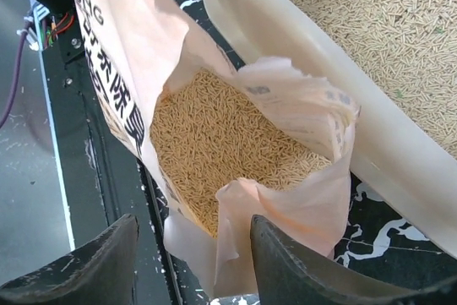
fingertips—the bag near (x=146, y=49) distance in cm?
about 7.7 centimetres
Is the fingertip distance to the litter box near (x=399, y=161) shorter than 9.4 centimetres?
no
